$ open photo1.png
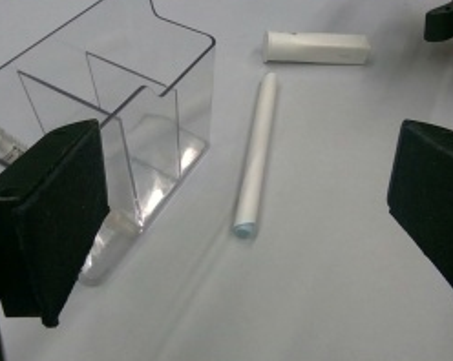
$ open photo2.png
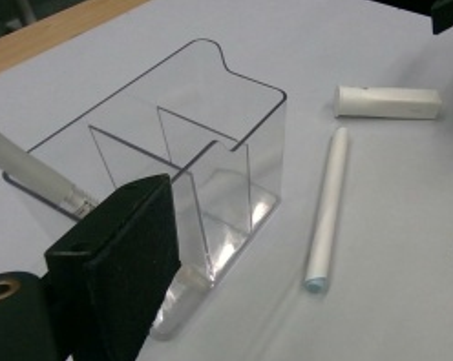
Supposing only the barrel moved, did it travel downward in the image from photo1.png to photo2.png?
Yes
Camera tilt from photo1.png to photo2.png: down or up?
Up
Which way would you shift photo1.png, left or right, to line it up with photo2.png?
Right
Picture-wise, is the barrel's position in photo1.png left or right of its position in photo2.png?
Left
